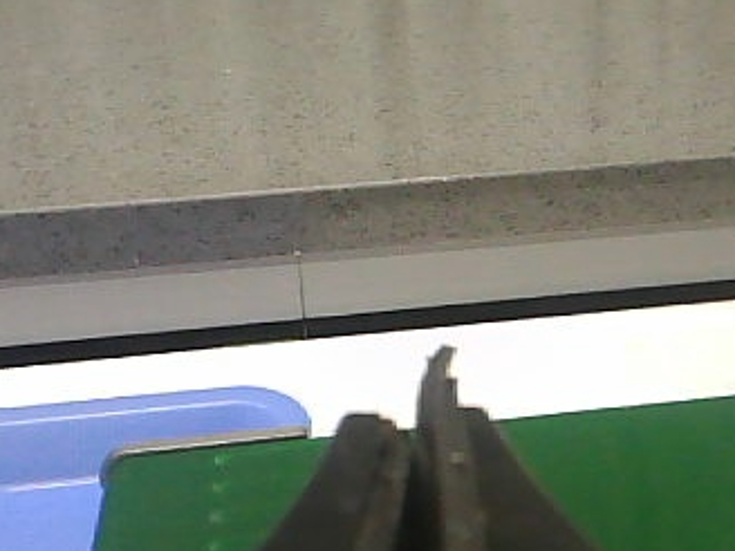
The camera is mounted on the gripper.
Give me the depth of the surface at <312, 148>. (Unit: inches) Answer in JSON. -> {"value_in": 24.6}
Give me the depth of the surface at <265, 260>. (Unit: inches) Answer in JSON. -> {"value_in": 23.7}
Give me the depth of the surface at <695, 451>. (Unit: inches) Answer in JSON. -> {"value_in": 16.4}
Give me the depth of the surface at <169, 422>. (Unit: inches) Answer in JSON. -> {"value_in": 20.6}
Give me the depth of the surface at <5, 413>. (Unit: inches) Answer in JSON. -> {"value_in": 20.8}
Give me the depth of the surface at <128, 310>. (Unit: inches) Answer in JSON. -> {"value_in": 24.3}
